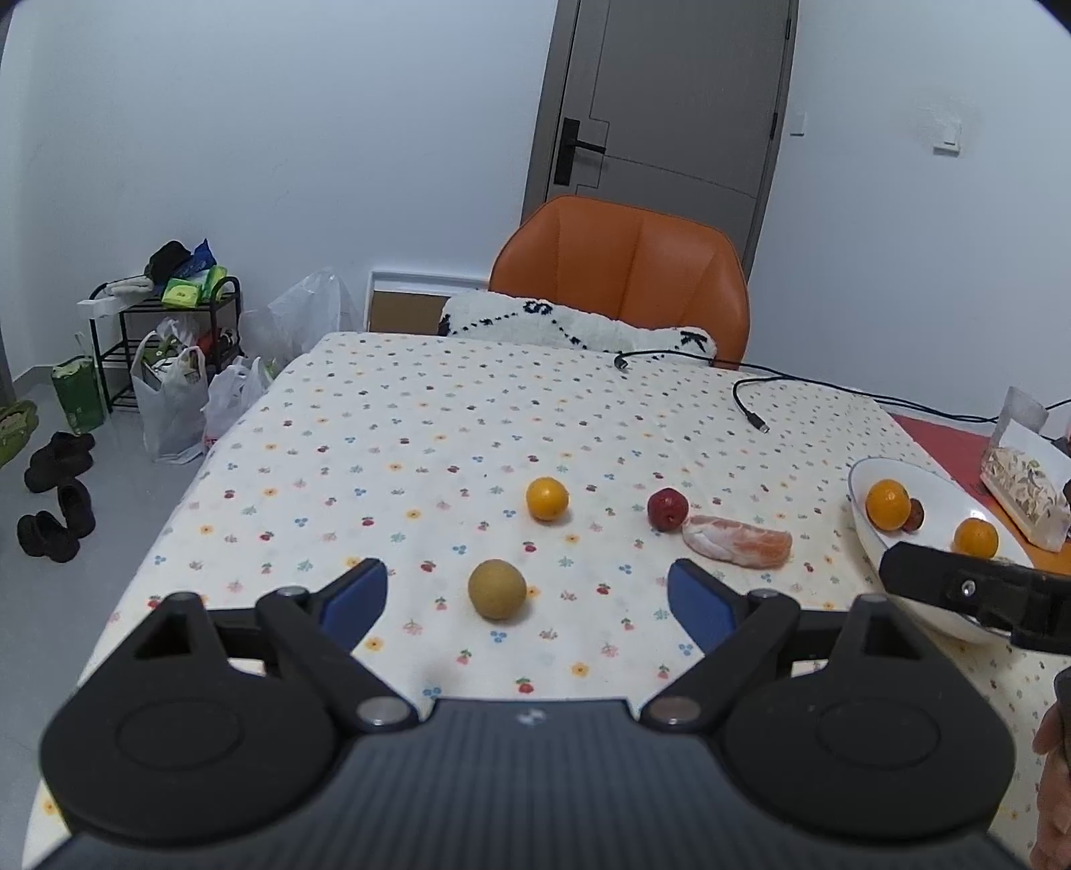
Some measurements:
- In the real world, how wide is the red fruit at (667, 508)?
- 2.6 cm
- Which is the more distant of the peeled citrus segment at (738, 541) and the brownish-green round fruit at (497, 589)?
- the peeled citrus segment
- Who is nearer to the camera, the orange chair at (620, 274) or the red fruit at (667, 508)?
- the red fruit
